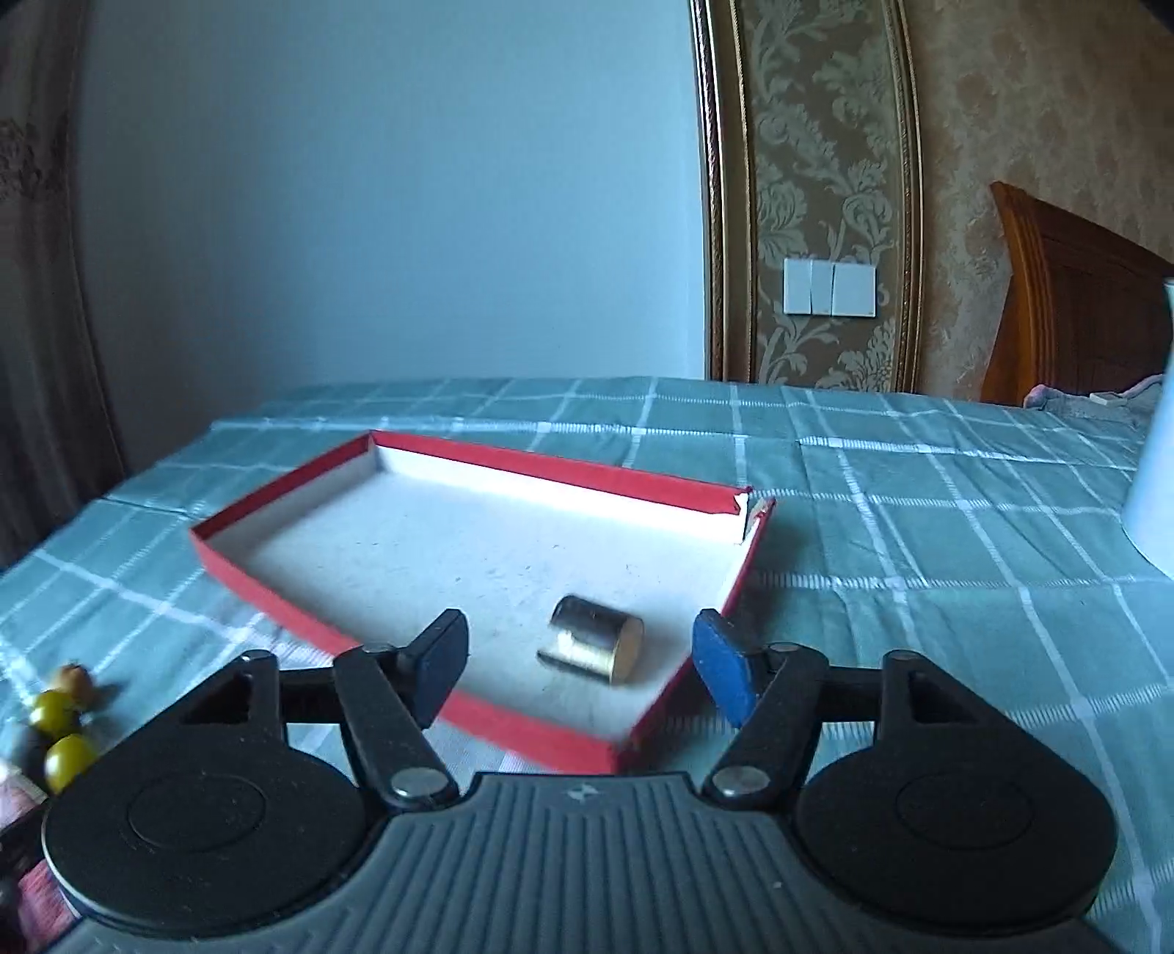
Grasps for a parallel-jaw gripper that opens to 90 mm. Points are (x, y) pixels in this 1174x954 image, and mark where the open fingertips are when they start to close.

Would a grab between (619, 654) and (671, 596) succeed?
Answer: No

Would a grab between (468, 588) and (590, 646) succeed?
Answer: No

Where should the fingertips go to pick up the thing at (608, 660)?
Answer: [[519, 627], [668, 691]]

